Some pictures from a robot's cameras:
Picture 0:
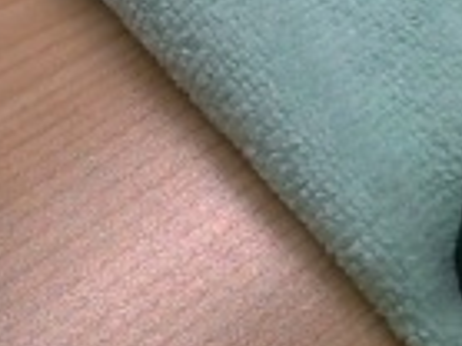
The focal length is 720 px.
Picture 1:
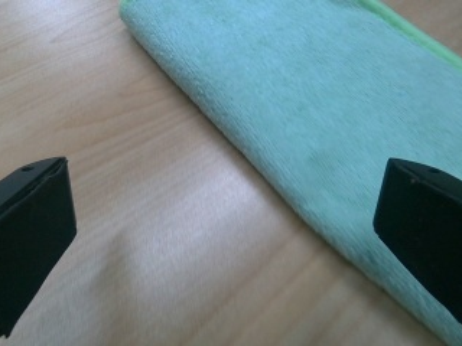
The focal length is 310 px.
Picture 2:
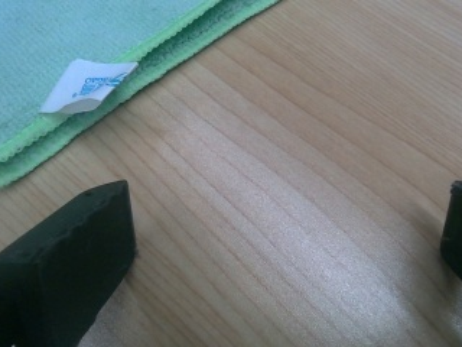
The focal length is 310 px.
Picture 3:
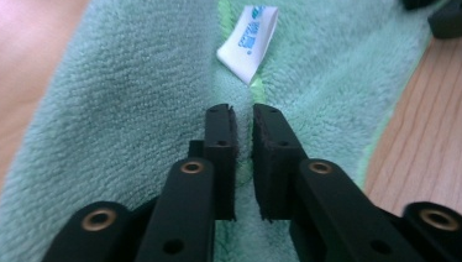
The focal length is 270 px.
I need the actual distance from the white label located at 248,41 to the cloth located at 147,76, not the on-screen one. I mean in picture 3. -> It comes to 0.050 metres.
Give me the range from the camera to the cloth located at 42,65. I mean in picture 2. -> Its depth is about 0.129 metres.
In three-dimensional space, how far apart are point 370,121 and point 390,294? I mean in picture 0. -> That's roughly 0.025 metres.
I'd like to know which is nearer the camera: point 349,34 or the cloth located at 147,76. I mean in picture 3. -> The nearer one is the cloth located at 147,76.
